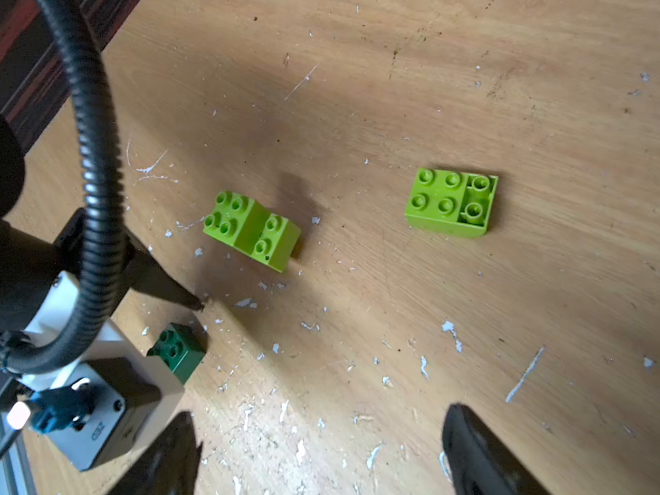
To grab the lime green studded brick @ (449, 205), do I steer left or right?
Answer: Right.
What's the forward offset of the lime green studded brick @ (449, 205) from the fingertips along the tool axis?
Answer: Approximately 13.0 cm.
